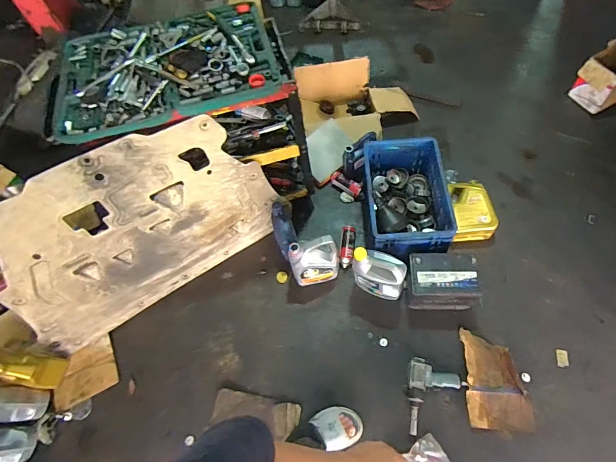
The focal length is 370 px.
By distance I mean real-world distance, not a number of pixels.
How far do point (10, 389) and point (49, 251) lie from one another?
57.1 centimetres

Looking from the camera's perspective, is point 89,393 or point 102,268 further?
point 89,393

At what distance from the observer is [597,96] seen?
1.921 meters

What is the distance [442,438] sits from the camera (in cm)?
134.6

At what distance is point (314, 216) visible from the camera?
181.2cm

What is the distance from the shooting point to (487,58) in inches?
90.51

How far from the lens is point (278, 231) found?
155.0cm

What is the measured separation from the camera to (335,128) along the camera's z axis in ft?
6.073

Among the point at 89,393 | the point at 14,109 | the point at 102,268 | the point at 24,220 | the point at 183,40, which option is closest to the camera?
the point at 24,220

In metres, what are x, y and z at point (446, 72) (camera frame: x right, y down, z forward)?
(0.894, -1.019, 2.283)

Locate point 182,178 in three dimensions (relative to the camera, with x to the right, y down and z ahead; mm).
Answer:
(-420, -183, 1296)

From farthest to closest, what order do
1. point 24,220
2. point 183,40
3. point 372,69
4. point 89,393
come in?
point 372,69 → point 89,393 → point 183,40 → point 24,220

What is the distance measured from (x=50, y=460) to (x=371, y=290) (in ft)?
4.471

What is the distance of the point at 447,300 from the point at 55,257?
1351 mm

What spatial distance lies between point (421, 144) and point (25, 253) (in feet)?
5.023

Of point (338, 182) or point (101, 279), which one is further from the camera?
point (338, 182)

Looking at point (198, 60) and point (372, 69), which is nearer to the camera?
point (198, 60)

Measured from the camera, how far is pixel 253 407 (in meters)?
1.417

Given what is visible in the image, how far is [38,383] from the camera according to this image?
4.876 feet

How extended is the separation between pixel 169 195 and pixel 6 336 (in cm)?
90.9

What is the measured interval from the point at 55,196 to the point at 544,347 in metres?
1.780

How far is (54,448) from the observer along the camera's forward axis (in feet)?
4.972

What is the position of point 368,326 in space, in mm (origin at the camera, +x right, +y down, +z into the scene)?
(253, 383, 1523)
